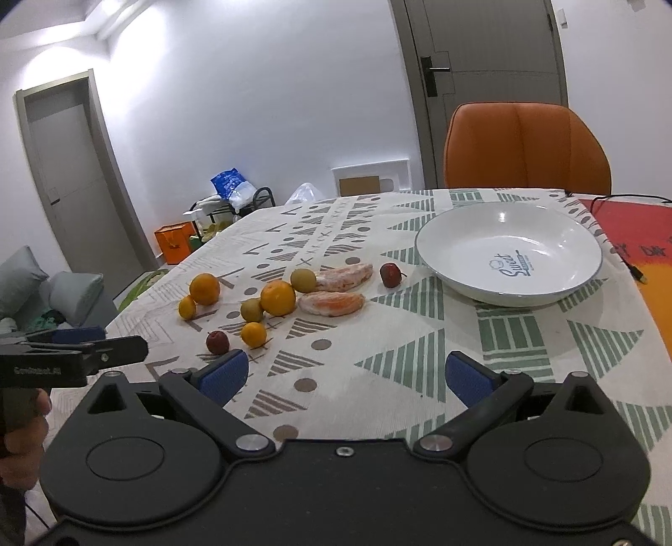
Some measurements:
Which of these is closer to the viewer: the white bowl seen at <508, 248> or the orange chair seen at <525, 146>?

white bowl

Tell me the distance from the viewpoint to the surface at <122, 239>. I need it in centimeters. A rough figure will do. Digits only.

235

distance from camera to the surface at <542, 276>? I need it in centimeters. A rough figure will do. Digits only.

28

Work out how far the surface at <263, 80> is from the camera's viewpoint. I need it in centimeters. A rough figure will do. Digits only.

162

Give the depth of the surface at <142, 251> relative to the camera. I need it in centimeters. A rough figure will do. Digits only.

248

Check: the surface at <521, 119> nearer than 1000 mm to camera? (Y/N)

Y

